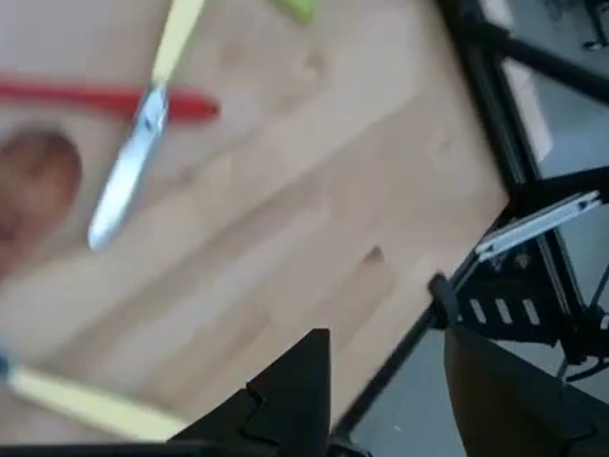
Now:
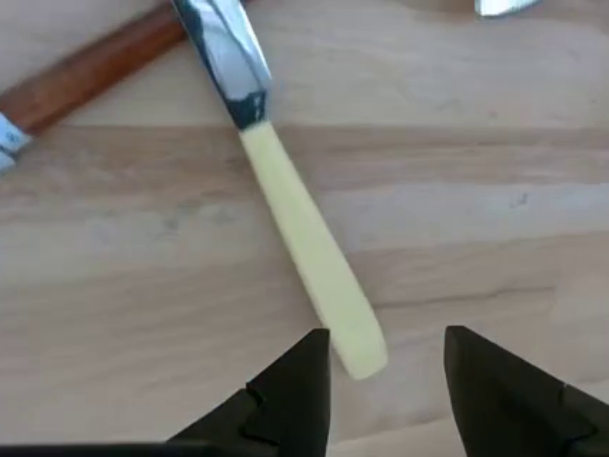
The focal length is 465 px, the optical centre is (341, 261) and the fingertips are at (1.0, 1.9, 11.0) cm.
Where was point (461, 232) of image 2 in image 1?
[186, 331]
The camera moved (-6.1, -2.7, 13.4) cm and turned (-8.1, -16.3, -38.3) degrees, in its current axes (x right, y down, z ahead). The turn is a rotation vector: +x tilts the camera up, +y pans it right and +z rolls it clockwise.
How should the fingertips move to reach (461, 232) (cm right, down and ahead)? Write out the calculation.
Same point in image 1: (186, 331)
Lens distortion: small
Without the rotation = (186, 331) rotated by (8.1, 16.3, 38.3) degrees = (326, 204)
Parallax in x = 326 − 461 = -135 px
Pixels from centre = 326 − 341 = -15 px
Depth = (focal length × move right − pixels from centre × move ahead) ÷ parallax = (465 × (-6.1) − (-15) × 13.4) ÷ (-135) = (-2836.5 − (-201)) ÷ (-135) = -2635.5 ÷ (-135) = 19.5 cm
Right of the camera = (x − centre x) × depth ÷ focal length = (461 − 341) × 19.5 ÷ 465 = 5.0 cm
Down from the camera = (y − centre y) × depth ÷ focal length = (232 − 261) × 19.5 ÷ 465 = -1.2 cm
Offset = (right, down, depth) − fingertips = (5.0, -1.2, 19.5) − (1.0, 1.9, 11.0) = (4.0, -3.1, 8.5) cm
Is that point where the fingertips would close? no
